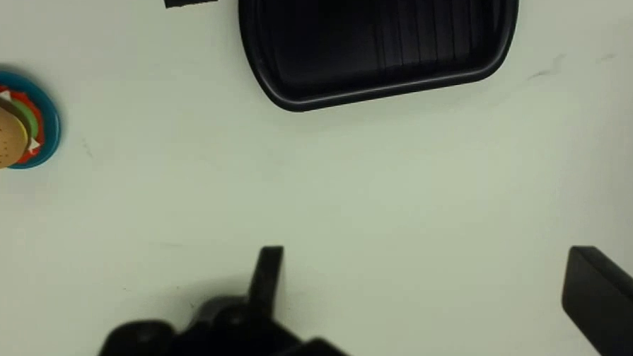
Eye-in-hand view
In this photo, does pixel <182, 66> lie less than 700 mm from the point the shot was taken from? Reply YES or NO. YES
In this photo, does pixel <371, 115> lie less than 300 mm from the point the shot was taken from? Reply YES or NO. NO
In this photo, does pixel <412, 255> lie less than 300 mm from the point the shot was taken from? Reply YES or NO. NO
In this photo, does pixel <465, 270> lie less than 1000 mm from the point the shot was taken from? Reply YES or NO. YES
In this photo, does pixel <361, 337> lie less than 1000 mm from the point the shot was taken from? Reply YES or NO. YES
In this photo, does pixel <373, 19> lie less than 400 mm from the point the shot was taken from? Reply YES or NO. NO
